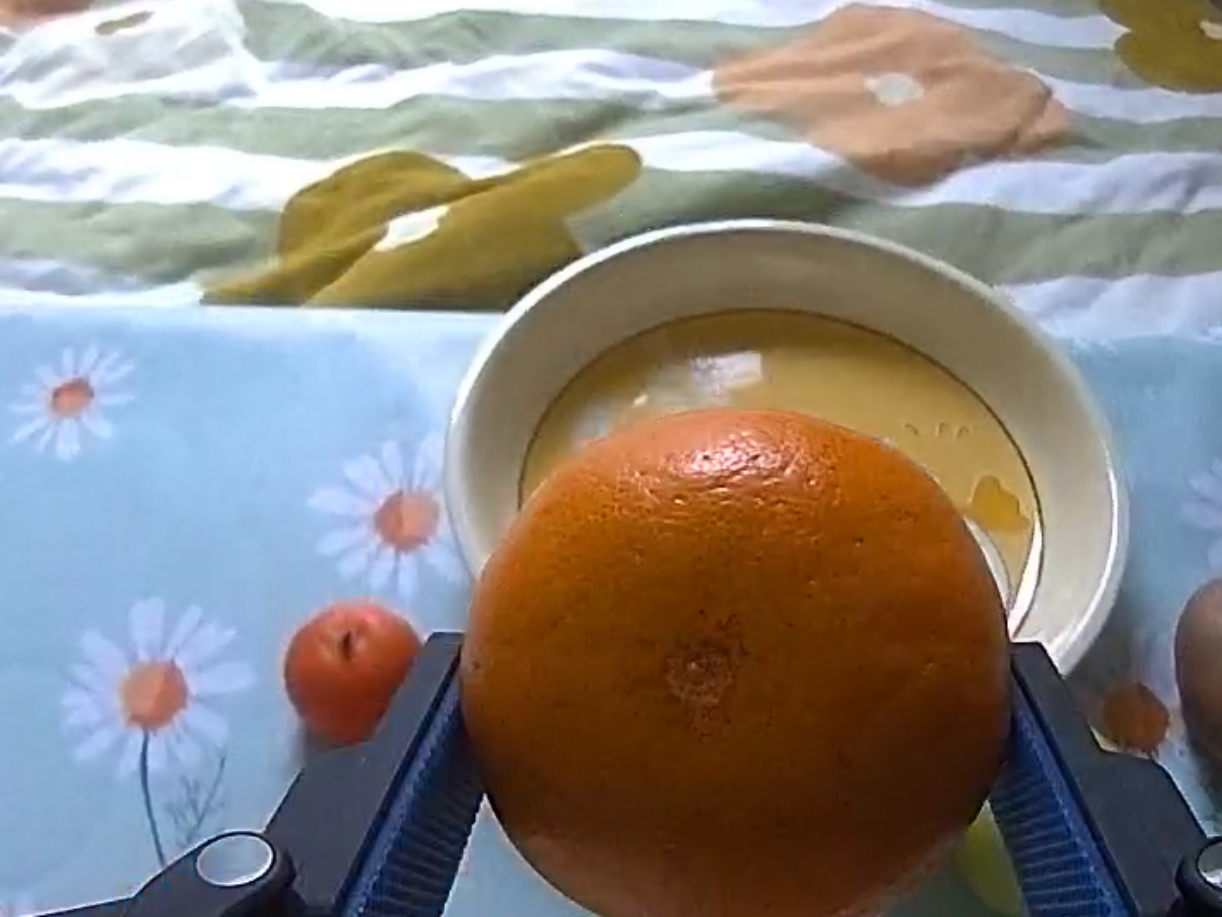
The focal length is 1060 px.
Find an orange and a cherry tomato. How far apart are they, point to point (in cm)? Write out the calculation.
Orange: pixel (731, 658), depth: about 8.8 cm
Cherry tomato: pixel (340, 667), depth: about 24.9 cm
Offset in the image plane: about 11.2 cm
Depth offset = 24.9 - 8.8 = 16.1 cm
Distance = sqrt(offset in the image plane^2 + depth offset^2) = sqrt(11.2^2 + 16.1^2) = 19.6 cm
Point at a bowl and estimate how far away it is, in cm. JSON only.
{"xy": [1056, 541], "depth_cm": 31.4}
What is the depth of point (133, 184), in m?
0.703
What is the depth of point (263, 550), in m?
0.301
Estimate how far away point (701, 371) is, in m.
0.359
